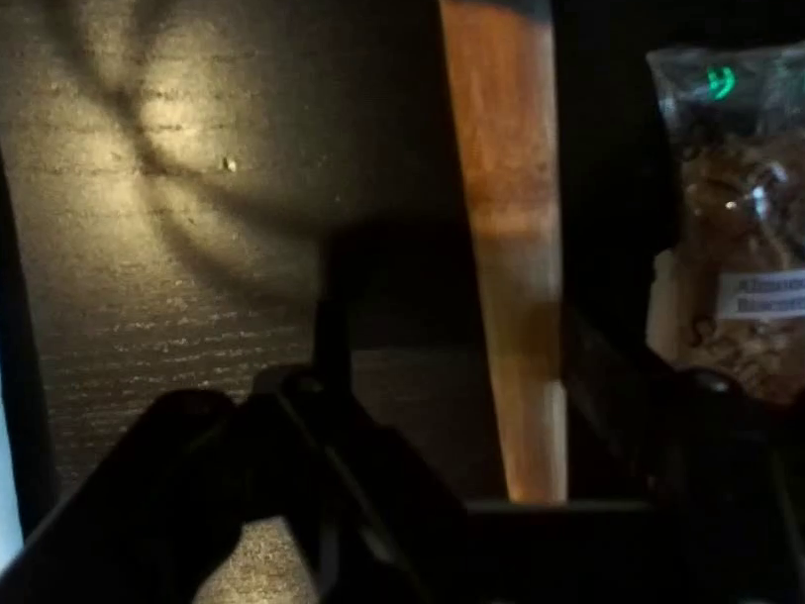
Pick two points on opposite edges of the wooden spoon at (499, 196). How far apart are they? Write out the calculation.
True span ≈ 1.9 cm
Opposite edges: (465, 200), (558, 191)
Span in pixels = sqrt((558 - 465)^2 + (200 - 191)^2) = 93 px
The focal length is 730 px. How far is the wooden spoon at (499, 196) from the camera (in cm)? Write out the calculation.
Distance = focal length * true span / span in pixels = 730 * 1.9 / 93 = 14.9 cm
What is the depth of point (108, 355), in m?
0.190
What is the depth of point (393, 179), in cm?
17.0
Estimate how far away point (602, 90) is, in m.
0.160
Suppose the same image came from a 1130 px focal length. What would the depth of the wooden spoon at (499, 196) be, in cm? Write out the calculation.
Distance = focal length * true span / span in pixels = 1130 * 1.9 / 93 = 23.1 cm
